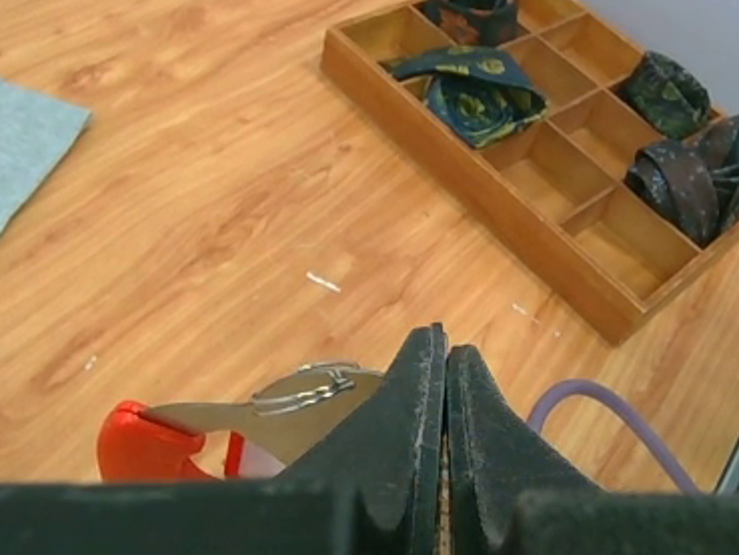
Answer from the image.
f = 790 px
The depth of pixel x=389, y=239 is 0.583m.
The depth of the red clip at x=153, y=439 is 0.167m.
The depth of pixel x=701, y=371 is 0.561m.
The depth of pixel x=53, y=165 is 0.559m.
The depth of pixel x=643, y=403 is 0.536m.
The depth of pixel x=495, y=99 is 0.625m.
